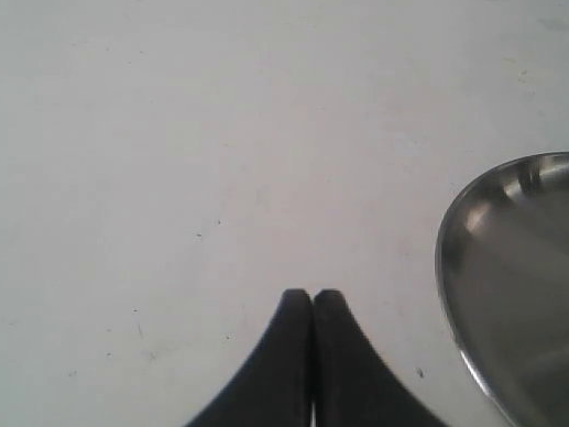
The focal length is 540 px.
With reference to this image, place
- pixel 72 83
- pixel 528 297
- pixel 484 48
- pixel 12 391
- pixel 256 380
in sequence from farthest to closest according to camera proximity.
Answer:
pixel 484 48 > pixel 72 83 > pixel 528 297 > pixel 12 391 > pixel 256 380

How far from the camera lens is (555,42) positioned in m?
0.536

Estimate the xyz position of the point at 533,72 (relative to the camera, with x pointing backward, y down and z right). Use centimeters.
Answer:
(-48.4, -12.9, 22.7)

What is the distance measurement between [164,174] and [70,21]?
263 mm

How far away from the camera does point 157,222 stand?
328mm

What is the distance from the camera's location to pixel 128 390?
25.0 cm

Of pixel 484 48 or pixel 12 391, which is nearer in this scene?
pixel 12 391

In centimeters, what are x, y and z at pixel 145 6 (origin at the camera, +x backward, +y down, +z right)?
(-56.7, -21.8, -14.5)

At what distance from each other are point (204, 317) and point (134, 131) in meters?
0.176

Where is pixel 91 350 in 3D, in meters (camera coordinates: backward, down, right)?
(-0.265, 0.064, -0.090)

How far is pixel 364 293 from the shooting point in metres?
0.293

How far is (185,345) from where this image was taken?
268 mm

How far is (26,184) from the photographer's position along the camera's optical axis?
0.350 m

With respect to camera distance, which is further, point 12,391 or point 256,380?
point 12,391

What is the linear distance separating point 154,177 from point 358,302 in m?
0.159

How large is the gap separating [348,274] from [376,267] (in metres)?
0.018

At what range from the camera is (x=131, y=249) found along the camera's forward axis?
1.023 feet

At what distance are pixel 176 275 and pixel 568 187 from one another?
253 millimetres

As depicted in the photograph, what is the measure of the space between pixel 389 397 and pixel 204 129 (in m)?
0.346

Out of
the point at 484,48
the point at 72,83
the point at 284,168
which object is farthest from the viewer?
the point at 484,48

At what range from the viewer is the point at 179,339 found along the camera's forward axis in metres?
0.270

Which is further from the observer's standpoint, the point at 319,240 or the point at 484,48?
the point at 484,48

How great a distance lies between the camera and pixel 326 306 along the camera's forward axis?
0.106 m
